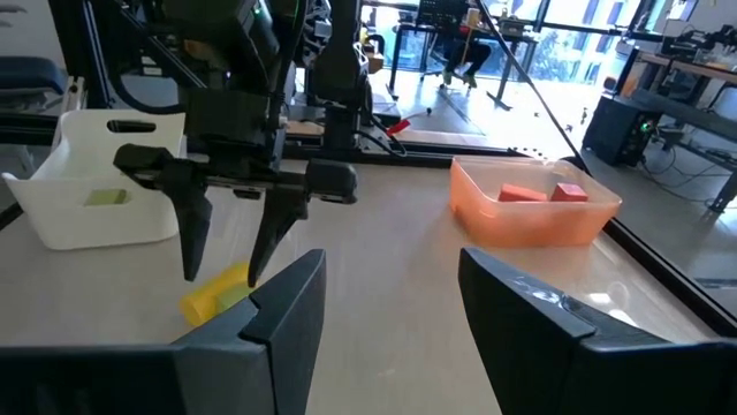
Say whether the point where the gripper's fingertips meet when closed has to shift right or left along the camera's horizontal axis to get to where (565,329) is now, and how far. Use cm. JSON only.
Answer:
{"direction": "right", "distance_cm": 2.3}

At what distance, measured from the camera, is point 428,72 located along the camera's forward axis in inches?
157.51

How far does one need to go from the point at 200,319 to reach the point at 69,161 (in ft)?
1.011

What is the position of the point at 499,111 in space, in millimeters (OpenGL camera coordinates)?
(1375, 952, -3832)

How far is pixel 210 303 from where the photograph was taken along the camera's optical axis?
298 millimetres

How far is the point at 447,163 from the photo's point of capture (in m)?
0.629

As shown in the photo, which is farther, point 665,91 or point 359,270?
point 665,91

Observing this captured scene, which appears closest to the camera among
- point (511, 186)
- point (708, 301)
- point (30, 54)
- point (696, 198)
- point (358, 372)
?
point (358, 372)

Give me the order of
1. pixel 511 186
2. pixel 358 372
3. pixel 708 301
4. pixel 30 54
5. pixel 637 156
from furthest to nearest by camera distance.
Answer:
pixel 637 156, pixel 30 54, pixel 511 186, pixel 708 301, pixel 358 372

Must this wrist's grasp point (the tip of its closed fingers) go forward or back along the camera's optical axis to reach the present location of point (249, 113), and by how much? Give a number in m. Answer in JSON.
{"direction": "forward", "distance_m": 0.159}

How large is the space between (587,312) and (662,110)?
381.3 centimetres

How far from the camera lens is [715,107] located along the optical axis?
293.7 cm

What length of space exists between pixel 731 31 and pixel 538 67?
1624 millimetres

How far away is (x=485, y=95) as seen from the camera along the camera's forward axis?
167.52 inches

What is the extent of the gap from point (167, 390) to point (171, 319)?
31.7cm

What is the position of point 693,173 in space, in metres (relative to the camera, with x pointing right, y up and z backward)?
(2.598, 0.237, -2.912)

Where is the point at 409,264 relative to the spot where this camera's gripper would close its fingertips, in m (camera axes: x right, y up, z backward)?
(0.036, -0.047, -0.295)

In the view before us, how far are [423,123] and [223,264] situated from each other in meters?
3.050

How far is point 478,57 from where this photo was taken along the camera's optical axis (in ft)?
12.723

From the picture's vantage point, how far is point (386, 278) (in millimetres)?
380

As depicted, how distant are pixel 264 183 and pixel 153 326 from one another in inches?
5.79

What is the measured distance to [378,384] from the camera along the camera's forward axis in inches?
10.93

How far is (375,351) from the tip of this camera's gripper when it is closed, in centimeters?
21.9

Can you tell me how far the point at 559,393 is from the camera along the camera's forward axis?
0.211 feet

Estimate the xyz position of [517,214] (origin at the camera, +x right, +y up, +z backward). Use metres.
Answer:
(0.172, -0.013, -0.422)

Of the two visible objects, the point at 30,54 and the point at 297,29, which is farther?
the point at 30,54
